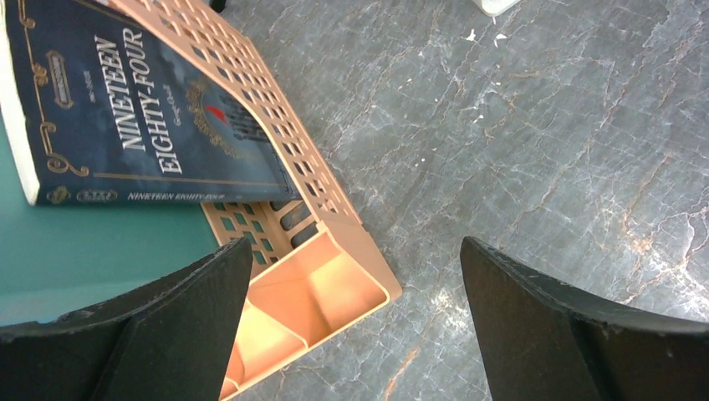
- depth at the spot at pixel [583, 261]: 27 cm
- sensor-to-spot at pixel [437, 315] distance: 30 cm
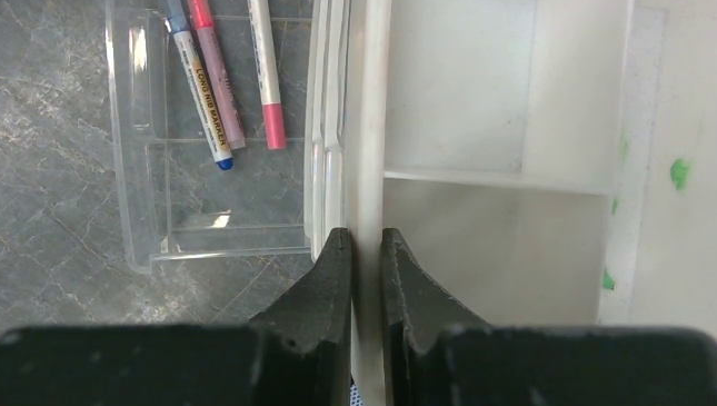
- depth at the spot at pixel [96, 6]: 31 cm
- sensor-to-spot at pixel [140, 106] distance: 32 cm
